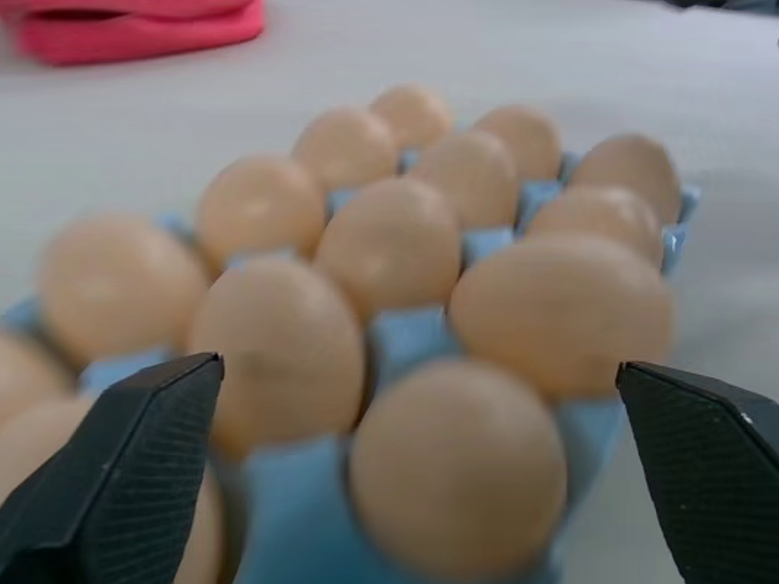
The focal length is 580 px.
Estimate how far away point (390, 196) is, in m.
0.155
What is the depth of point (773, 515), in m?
0.063
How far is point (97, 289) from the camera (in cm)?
13.6
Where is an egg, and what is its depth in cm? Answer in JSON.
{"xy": [457, 463], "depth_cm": 9.8}
